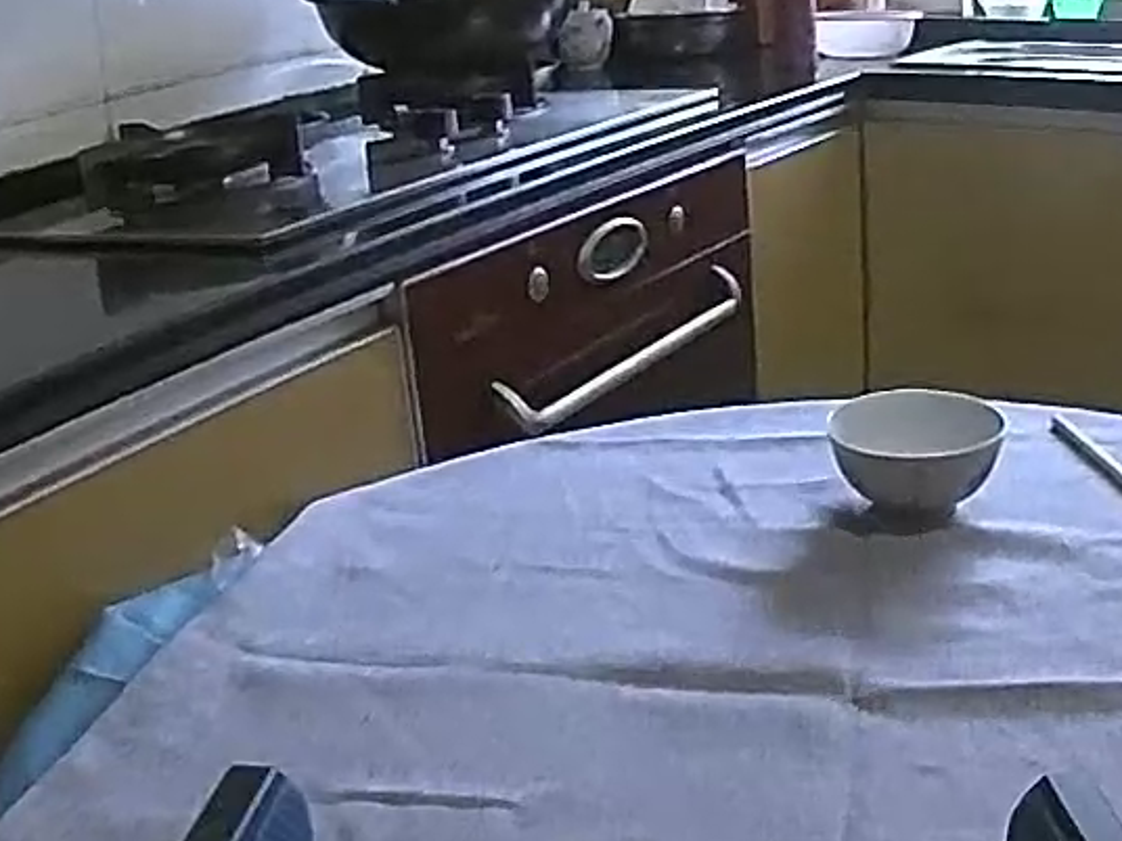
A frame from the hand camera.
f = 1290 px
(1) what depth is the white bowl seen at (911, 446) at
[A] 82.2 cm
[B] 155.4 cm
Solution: A
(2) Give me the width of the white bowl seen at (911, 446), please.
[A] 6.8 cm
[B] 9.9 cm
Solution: B
